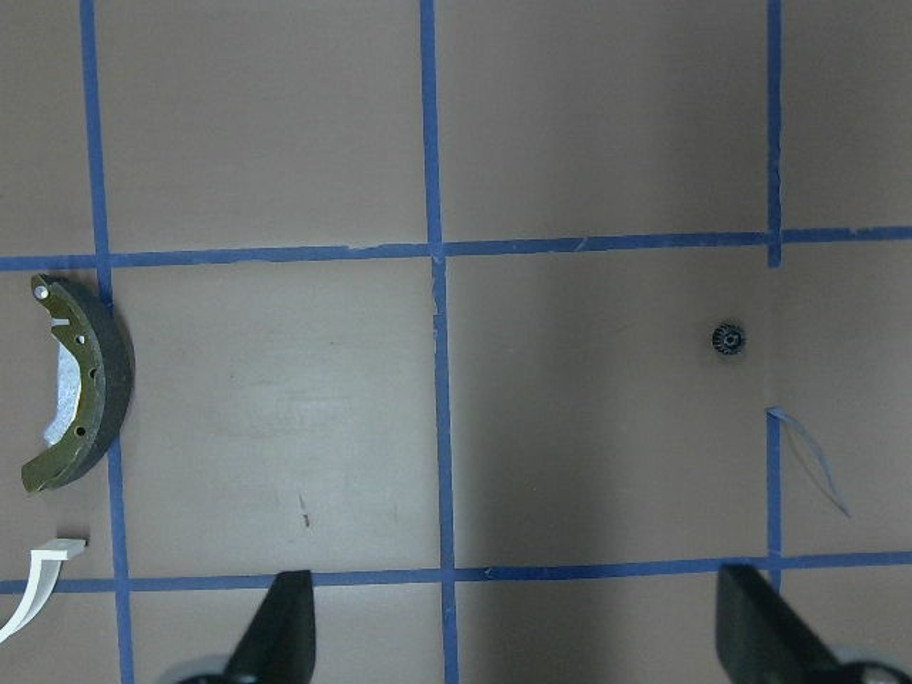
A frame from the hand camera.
<question>The small black toothed bearing gear left of the gripper?
Options: No | Yes</question>
<answer>No</answer>
<question>Determine if the end effector, advanced 0.7 m along its pointing direction, would still be short of the small black toothed bearing gear.
Options: No | Yes</question>
<answer>No</answer>
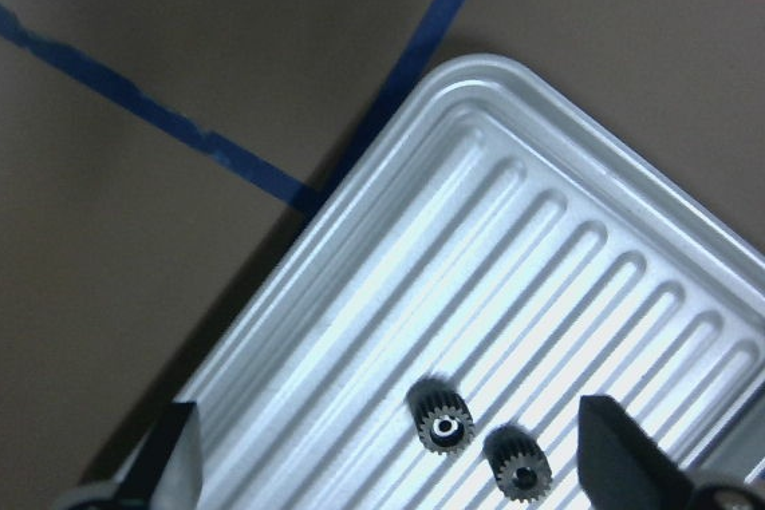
<question>The small black toothed bearing gear @ x=516, y=457 left of the gripper?
Options: No | Yes</question>
<answer>No</answer>
<question>Determine if the end effector, advanced 0.13 m along its pointing direction, would still be short of the small black toothed bearing gear @ x=516, y=457.
Options: No | Yes</question>
<answer>No</answer>
